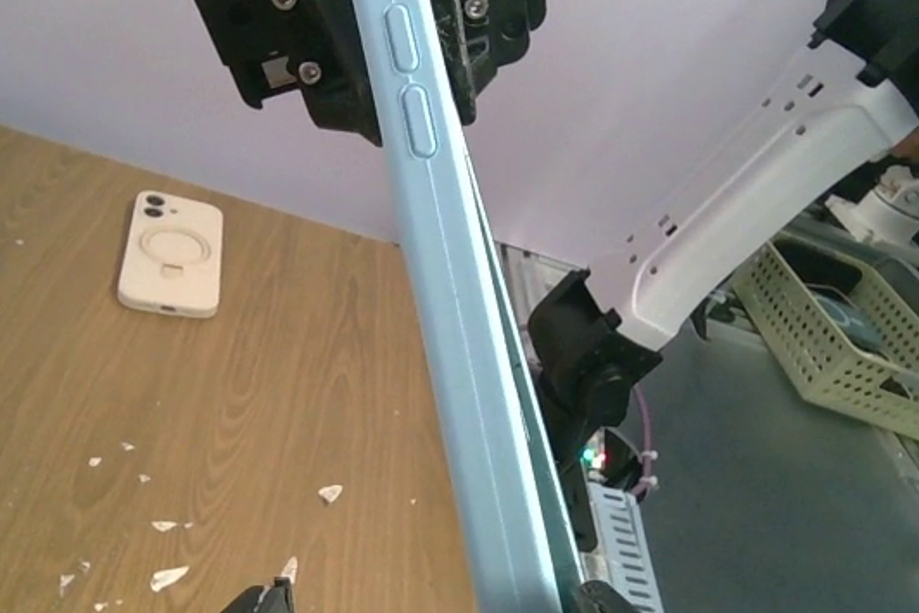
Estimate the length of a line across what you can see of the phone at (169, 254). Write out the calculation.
Real size ~ 7.4 cm
Edges: (127, 246), (220, 265)
Size in the image = sqrt((220 - 127)**2 + (265 - 246)**2) = 95 px
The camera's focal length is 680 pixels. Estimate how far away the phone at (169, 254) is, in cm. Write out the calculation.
Distance from the camera = focal length * real size / size in the image = 680 * 7.4 / 95 = 53.0 cm
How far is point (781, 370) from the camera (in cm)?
81.5
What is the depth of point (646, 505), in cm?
56.3
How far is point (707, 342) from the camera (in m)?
0.80
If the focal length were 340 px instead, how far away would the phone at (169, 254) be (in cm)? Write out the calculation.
Distance from the camera = focal length * real size / size in the image = 340 * 7.4 / 95 = 26.5 cm
